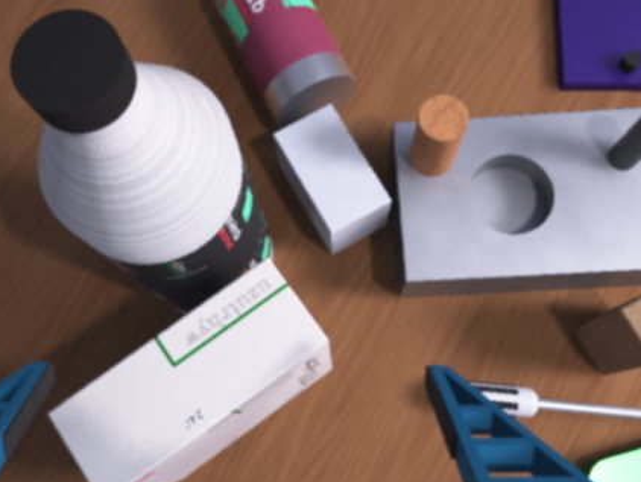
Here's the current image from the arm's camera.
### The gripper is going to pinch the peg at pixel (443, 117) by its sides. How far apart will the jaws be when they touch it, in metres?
Around 0.022 m.

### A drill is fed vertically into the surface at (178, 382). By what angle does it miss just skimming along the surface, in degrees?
Around 90 degrees.

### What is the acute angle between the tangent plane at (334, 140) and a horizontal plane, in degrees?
Around 0 degrees.

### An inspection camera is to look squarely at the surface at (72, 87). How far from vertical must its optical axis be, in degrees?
Around 0 degrees.

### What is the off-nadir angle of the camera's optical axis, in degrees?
Around 15 degrees.

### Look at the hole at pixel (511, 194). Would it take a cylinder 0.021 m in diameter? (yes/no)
Yes.

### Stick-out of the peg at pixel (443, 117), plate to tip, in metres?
Around 0.045 m.

